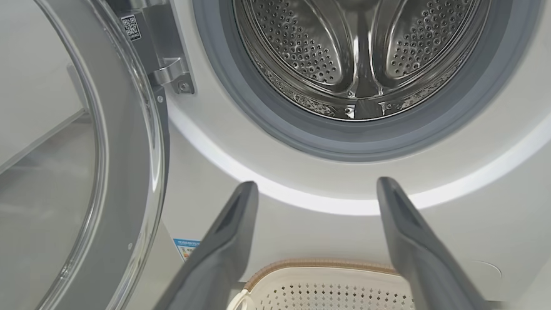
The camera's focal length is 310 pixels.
**Depth ordering question: the surface at [386, 21] in front of the surface at [349, 265] relative to the camera?**
No.

**Estimate, in the real 3D scene, the distance from the surface at [386, 21] to the surface at [174, 48]. A rough figure will do.**
0.42 meters.

**i need the depth for the surface at [547, 161]
A rough figure will do.**
0.31 meters.

**Compared with the surface at [382, 75], is the surface at [174, 48] closer to the camera?**
Yes.

**Measure the straight-line distance from the surface at [547, 161] to the surface at [349, 265]. A rough figure will do.**
0.28 meters.

**What is the depth value of the surface at [196, 99]? A rough figure will do.**
0.37 meters.

